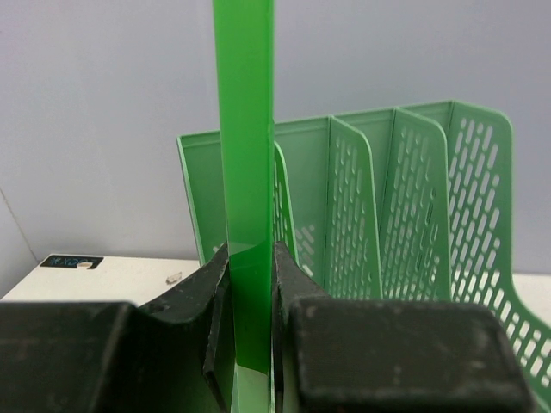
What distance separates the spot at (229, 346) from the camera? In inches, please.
About 3.9 inches

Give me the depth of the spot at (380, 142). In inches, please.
About 15.3 inches

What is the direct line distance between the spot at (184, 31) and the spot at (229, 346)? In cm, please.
About 42.6 centimetres

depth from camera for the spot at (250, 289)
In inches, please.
About 4.0 inches

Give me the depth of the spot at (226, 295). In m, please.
About 0.094 metres

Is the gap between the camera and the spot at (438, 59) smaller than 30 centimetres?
No

